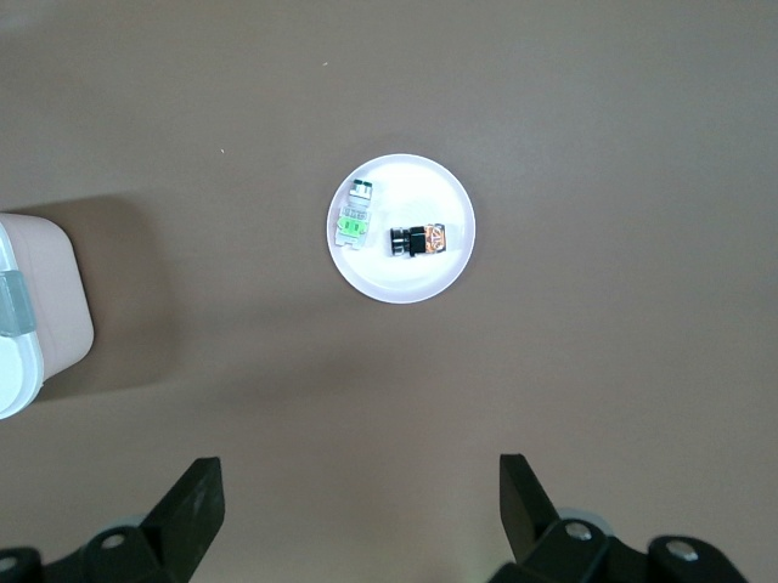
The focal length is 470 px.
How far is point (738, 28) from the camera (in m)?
0.559
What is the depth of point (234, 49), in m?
0.573
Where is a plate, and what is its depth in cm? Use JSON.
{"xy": [417, 193], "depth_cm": 59.3}
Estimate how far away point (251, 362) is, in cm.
63.2
